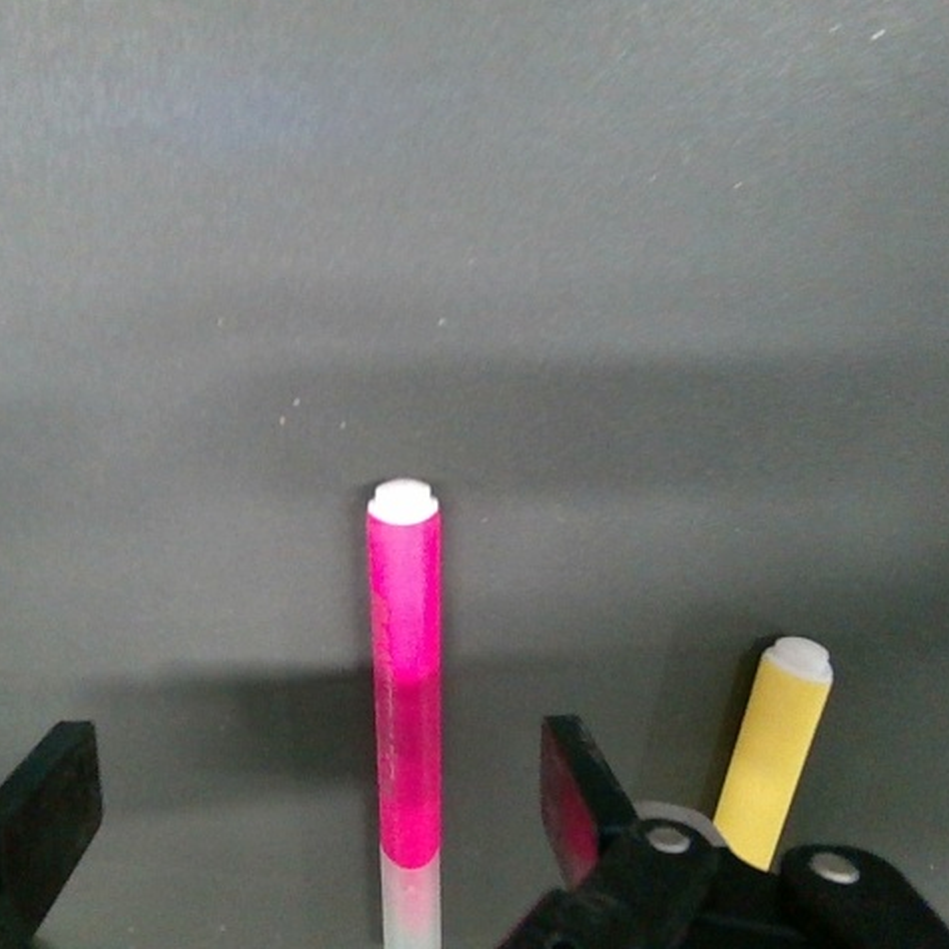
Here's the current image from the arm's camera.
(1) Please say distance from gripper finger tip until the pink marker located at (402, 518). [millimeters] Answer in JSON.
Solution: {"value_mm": 56}
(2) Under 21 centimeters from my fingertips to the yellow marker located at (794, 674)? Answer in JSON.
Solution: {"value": true}
